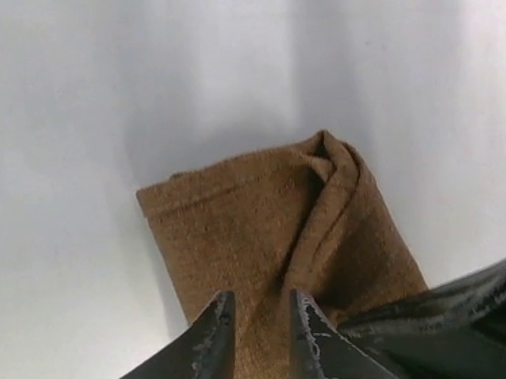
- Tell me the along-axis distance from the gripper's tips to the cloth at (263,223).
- approximately 3.6 cm
